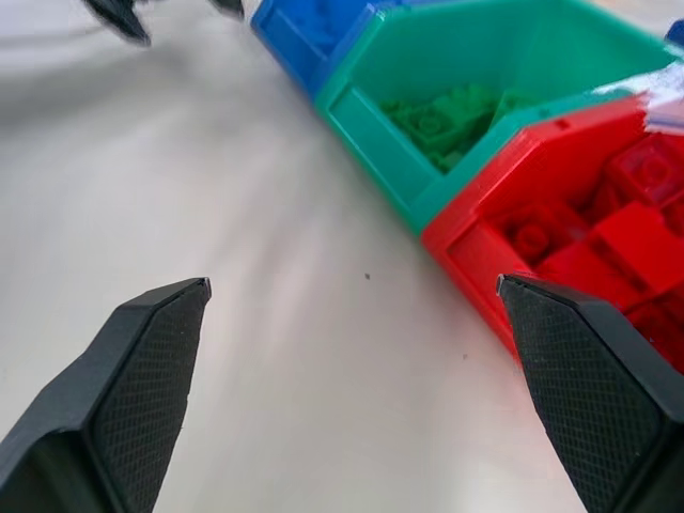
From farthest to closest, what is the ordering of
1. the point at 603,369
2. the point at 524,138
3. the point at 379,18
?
the point at 379,18 > the point at 524,138 > the point at 603,369

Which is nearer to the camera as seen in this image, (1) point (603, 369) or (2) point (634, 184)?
(1) point (603, 369)

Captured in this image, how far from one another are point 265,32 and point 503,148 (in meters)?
0.222

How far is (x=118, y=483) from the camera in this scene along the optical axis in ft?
0.199

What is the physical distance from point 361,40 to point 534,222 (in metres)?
0.141

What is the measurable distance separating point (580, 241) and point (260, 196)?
6.84 inches

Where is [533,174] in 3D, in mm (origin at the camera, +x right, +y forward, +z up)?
(87, 185, 36)

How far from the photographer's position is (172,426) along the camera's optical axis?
7.8 centimetres

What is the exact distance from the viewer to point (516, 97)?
0.252m

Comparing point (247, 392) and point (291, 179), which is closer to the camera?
point (247, 392)

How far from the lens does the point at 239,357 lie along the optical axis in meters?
0.196

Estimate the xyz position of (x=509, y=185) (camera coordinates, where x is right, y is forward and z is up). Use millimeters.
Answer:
(75, 183, 30)

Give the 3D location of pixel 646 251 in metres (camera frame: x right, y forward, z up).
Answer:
(0.123, 0.166, 0.001)

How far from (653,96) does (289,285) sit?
20.1 centimetres

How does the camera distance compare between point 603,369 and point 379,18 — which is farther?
point 379,18

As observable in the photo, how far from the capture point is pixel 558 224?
19.8cm

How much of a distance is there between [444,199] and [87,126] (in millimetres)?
243

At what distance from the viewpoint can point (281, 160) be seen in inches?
11.06

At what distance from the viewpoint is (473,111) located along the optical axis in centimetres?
27.9

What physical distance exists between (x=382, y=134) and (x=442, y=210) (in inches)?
2.40

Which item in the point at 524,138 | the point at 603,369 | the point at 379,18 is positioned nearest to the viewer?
the point at 603,369

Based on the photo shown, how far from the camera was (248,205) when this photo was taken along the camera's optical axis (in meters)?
0.254

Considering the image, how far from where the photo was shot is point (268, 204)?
25.6 centimetres
